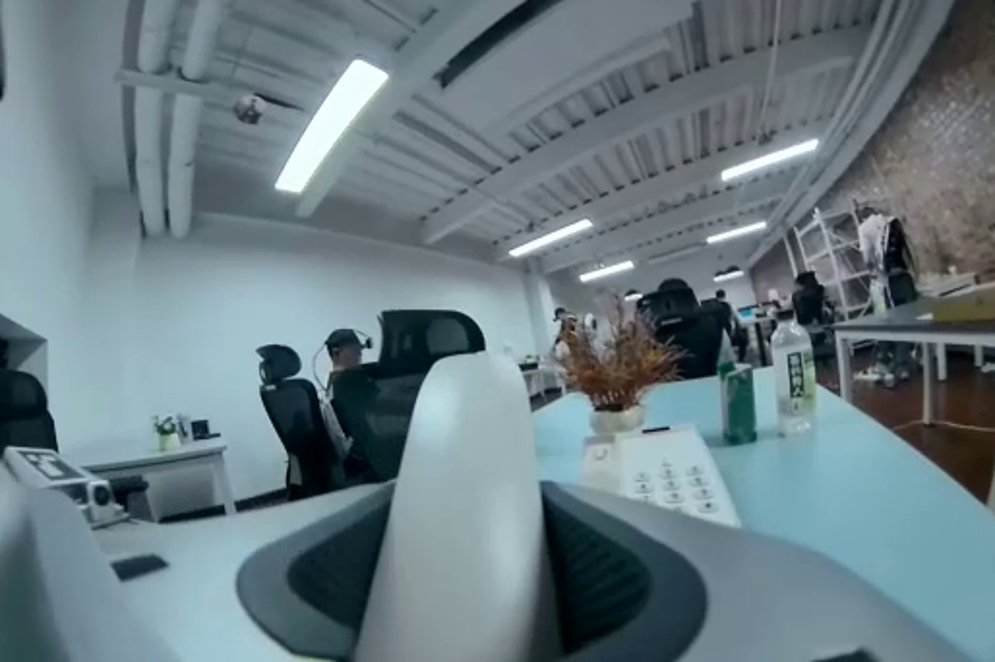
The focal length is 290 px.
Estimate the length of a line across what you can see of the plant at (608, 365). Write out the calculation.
True size ≈ 15.5 cm
Endpoints: (585, 392), (646, 324)
Apparent size = √((646 - 585)² + (392 - 324)²) = 91 px
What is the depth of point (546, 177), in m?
2.593
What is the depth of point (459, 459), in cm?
10.1
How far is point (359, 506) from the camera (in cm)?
8.8
